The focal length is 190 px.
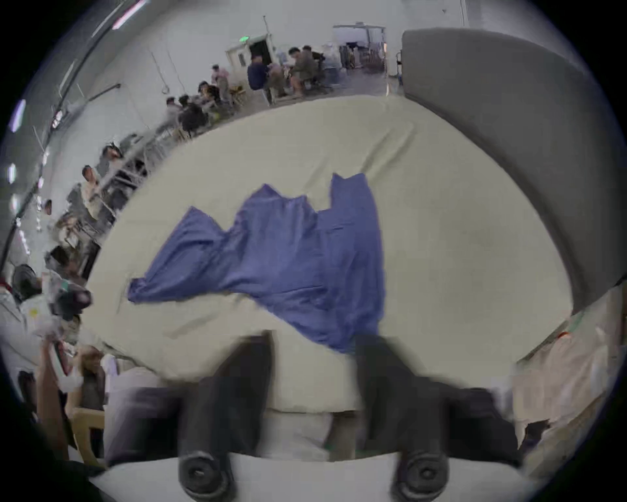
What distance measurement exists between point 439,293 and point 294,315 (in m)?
0.233

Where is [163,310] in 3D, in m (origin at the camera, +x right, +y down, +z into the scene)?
(-0.342, 0.134, 0.318)

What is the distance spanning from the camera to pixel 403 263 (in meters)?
0.288

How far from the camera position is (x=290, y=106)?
975mm

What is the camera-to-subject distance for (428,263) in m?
0.277

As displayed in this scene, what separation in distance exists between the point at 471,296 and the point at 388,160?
39.6 centimetres

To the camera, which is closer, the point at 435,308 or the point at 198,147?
the point at 435,308

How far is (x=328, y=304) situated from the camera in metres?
0.273

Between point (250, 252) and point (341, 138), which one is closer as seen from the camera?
point (250, 252)

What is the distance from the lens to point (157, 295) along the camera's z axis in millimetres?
341

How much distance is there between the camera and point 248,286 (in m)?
0.313

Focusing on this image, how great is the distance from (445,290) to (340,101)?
116.1 centimetres

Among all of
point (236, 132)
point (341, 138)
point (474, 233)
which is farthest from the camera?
point (236, 132)

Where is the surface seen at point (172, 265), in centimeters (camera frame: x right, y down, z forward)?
(-35.6, 3.7, 38.3)

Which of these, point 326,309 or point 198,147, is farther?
point 198,147

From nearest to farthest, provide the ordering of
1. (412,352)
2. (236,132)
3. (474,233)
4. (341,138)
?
(412,352) < (474,233) < (341,138) < (236,132)

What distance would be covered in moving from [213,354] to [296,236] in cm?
26.6

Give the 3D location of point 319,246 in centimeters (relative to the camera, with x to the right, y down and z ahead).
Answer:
(1.1, -0.8, 32.9)

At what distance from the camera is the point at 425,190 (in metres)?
0.367

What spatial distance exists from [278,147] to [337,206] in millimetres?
402

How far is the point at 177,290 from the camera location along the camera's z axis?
1.104 feet

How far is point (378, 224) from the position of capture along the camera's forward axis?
339mm

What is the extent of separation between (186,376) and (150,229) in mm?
552
